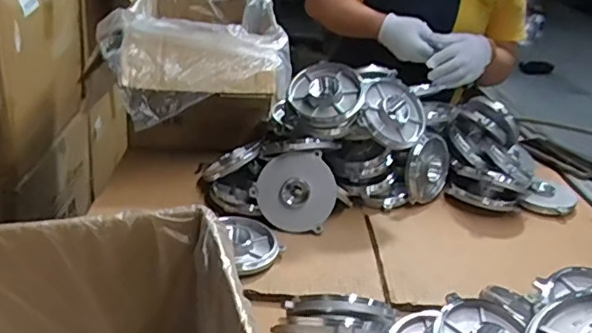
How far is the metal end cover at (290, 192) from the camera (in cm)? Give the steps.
Edge pixels: (253, 190), (338, 190)
Actual size ≈ 12.2 cm
Size in the image = 338 − 253 = 85 px
Focal length ≈ 560 px
Distance = focal length × actual size / size in the image = 560 × 12.2 / 85 = 80.4 cm
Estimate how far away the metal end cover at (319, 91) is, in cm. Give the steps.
Edge pixels: (285, 96), (363, 96)
Actual size ≈ 11.5 cm
Size in the image = 363 − 285 = 78 px
Distance = focal length × actual size / size in the image = 560 × 11.5 / 78 = 82.6 cm
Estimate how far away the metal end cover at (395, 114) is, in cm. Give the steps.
Edge pixels: (367, 90), (418, 140)
Actual size ≈ 10.8 cm
Size in the image = √((418 − 367)² + (140 − 90)²) = 71 px
Distance = focal length × actual size / size in the image = 560 × 10.8 / 71 = 85.2 cm
